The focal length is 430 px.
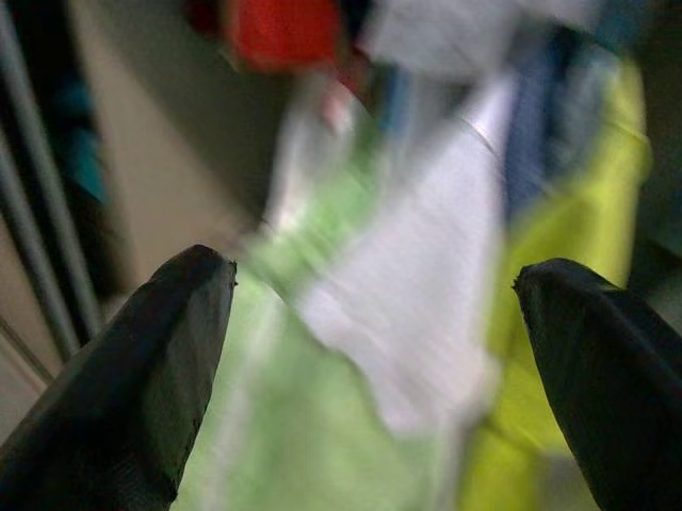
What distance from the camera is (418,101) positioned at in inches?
8.87

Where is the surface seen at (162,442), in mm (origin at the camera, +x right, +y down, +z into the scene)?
(-28, 30, 67)

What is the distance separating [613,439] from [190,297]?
0.239ft

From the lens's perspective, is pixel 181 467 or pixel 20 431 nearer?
pixel 20 431

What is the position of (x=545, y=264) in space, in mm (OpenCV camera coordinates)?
(45, 3, 94)

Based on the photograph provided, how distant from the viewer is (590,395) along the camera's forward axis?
2.95 inches

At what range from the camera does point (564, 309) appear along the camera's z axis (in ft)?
0.27

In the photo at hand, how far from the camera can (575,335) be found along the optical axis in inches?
3.10

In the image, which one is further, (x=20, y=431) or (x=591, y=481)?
(x=591, y=481)

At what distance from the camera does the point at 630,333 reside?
0.218 feet

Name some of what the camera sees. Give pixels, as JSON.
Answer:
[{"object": "yellow-green garment", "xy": [577, 226]}, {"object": "white cloth", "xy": [415, 310]}]

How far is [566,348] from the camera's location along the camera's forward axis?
3.26 inches

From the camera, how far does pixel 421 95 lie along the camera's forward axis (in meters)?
0.23

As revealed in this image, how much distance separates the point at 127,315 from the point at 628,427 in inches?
3.10

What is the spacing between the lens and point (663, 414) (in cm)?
5.9

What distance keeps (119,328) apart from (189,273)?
0.057 feet
